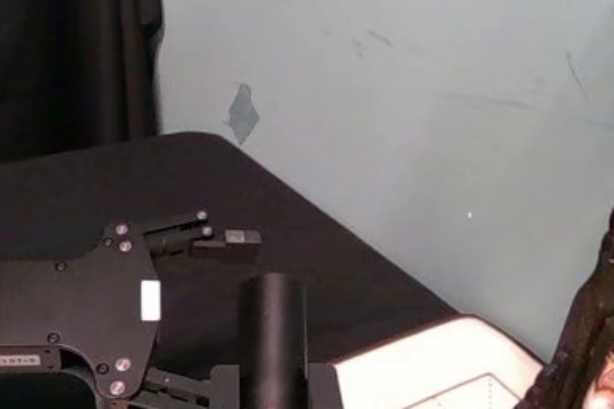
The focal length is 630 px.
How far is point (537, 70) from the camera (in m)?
0.40
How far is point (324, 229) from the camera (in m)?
0.59
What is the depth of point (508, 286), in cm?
45.0
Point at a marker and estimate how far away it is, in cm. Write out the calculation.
Pixel: (272, 362)
Edge pixels: (240, 392), (307, 392)
Size in pixels = 307 - 240 = 67 px
True size ≈ 1.7 cm
Distance from the camera = focal length * true size / size in pixels = 630 * 1.7 / 67 = 16.0 cm
